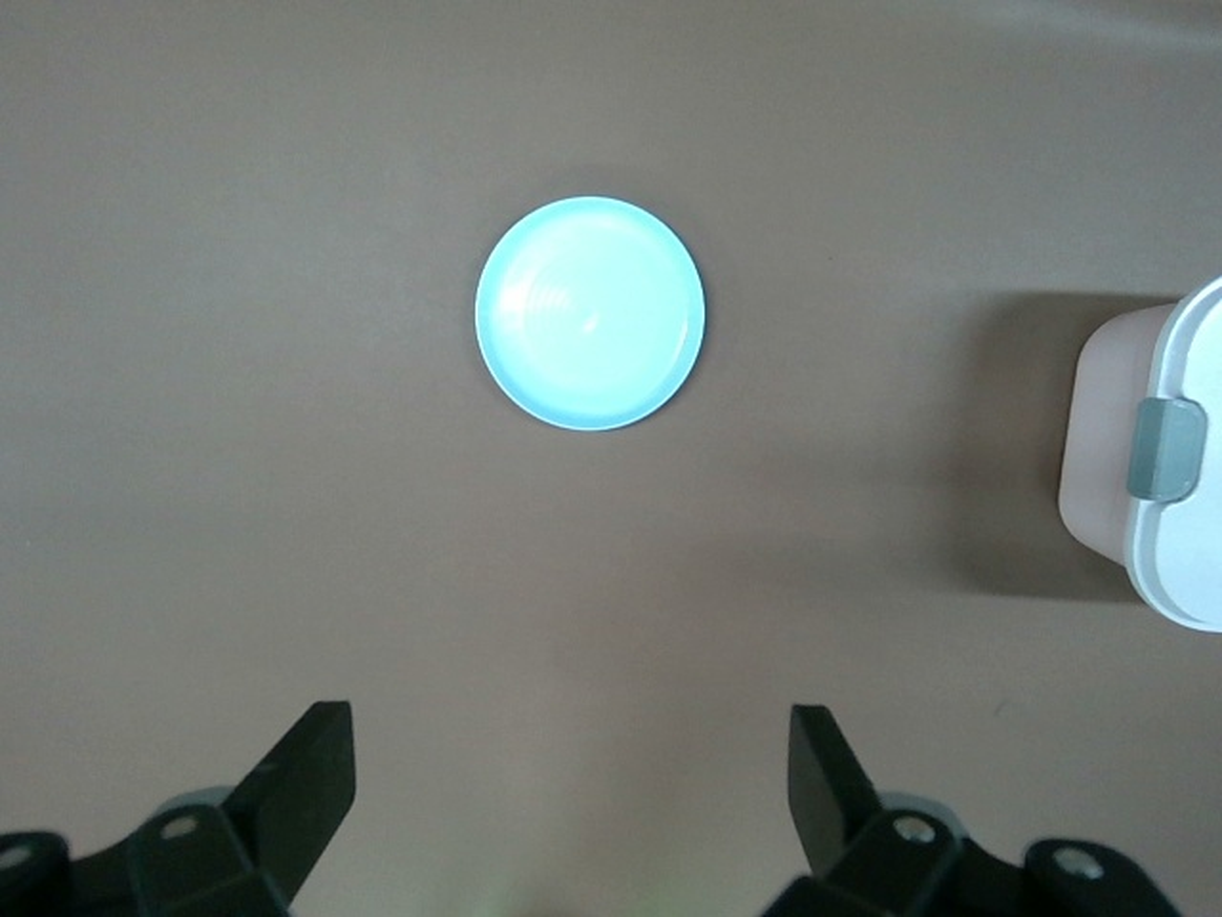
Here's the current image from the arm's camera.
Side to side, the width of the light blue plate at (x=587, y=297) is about 18.4 cm.
